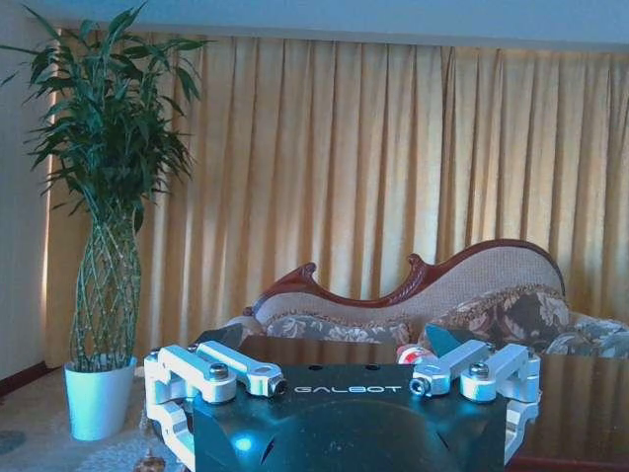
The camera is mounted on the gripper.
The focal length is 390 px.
Query: Estimate the distance from the camera to the spot at [358, 57].
Result: approx. 8.5 feet
Query: Now find how far the spot at [109, 372] is from the spot at [86, 59].
Result: approx. 4.9 feet
Query: I want to know how far the spot at [80, 425] is from the camera.
Result: approx. 6.1 feet
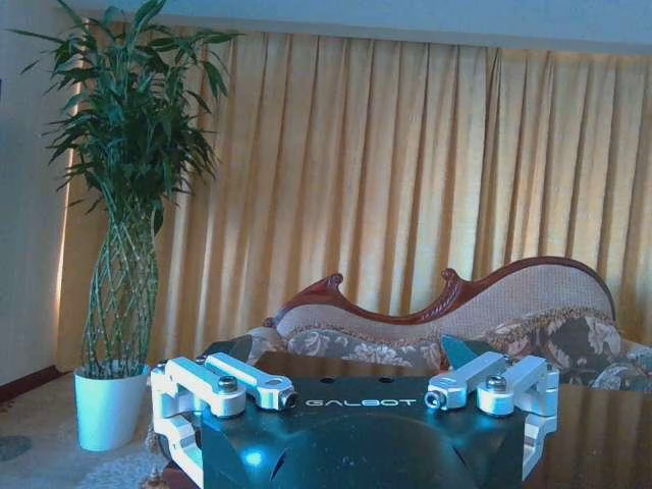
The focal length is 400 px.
Query: Estimate the distance from the camera to the spot at [150, 352].
Result: approx. 8.4 feet
Query: Now find how far the spot at [319, 75] is from the spot at [150, 352].
Result: approx. 6.8 feet
Query: I want to know how far the spot at [319, 75] is from the camera.
Result: approx. 8.3 feet
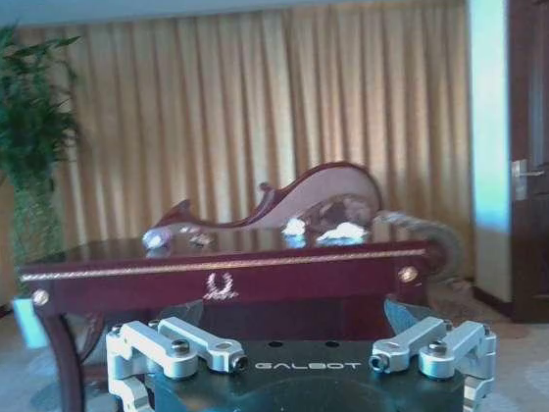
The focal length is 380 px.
Query: Estimate the distance from the camera to the spot at [200, 184].
Result: approx. 10.6 feet
Query: Now find how far the spot at [466, 295] is from the spot at [67, 34].
Result: approx. 12.4 feet
Query: I want to know how far the spot at [23, 228] is from the camera.
Result: approx. 8.4 feet
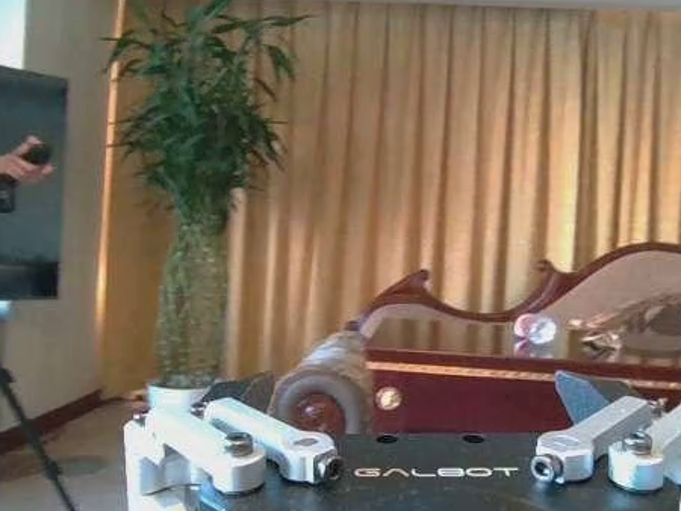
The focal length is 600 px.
Query: Estimate the distance from the camera to the spot at [536, 212].
Result: approx. 10.4 feet
Query: Now find how far the spot at [261, 262] is from the spot at [285, 173].
Result: approx. 1.7 feet
Query: I want to know how far the spot at [261, 262] is from the camera.
Result: approx. 11.1 feet
